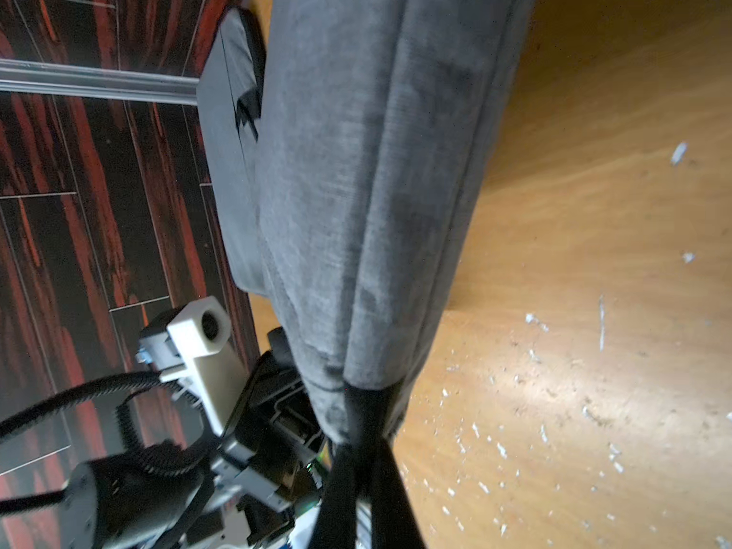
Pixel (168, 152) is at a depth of 722 mm.
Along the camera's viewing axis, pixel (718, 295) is 153 mm out.
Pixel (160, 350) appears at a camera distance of 211 mm.
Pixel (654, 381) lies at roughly 178 mm from the camera.
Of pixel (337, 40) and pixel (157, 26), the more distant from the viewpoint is pixel (157, 26).
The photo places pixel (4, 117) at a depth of 568 mm.
